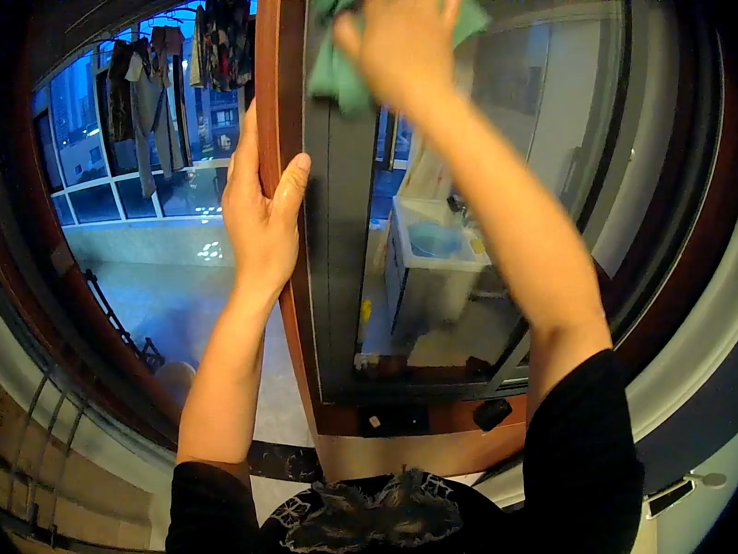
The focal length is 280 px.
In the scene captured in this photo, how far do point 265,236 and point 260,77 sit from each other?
118mm

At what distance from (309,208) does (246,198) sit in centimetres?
13.6

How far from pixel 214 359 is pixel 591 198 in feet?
1.726

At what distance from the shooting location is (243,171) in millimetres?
181

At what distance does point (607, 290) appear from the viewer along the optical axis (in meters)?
0.639

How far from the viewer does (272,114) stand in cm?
16.9

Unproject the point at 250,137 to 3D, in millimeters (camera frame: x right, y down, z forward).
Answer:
(-86, -102, 176)

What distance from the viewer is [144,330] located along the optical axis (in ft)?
4.825

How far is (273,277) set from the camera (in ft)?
0.712

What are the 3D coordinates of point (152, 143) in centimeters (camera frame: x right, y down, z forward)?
(-138.8, -86.2, 127.7)

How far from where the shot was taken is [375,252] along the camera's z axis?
2.243 metres

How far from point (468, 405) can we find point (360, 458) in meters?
0.655

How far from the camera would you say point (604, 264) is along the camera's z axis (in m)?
0.661

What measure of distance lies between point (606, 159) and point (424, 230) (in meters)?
1.426

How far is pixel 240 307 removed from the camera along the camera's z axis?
217 mm

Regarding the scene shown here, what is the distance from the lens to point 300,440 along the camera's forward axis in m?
1.338

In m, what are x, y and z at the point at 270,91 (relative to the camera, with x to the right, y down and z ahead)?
(-0.067, -0.129, 0.157)
